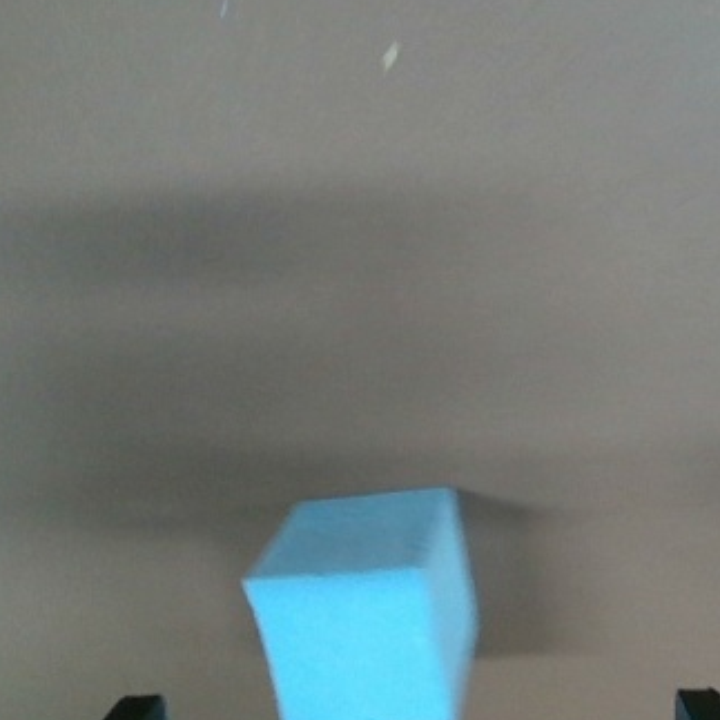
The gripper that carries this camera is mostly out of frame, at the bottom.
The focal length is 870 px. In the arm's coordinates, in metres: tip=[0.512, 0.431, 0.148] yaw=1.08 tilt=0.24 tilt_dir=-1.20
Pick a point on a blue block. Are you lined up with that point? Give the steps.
Blue block: pixel (364, 614)
Spot straight below the gripper: (515, 432)
Error right in the image ≈ -0.037 m
Error up in the image ≈ -0.033 m
Image right, in the arm's axes = (cos(yaw), sin(yaw)) = (cos(1.08), sin(1.08)) = (0.471, 0.882)
Image up, in the arm's axes = (-sin(yaw), cos(yaw)) = (-0.882, 0.471)
Move = error right × image right + error up × image up = -0.037 × (0.471, 0.882) + (-0.033) × (-0.882, 0.471) = (0.012, -0.048) m
Goal = tip + move = (0.512, 0.431) + (0.012, -0.048) = (0.524, 0.383) m
Length of the move = √(0.012² + (-0.048)²) = 0.049 m
Lined up (within 0.02 m)? 0.049 ≥ 0.02, so no
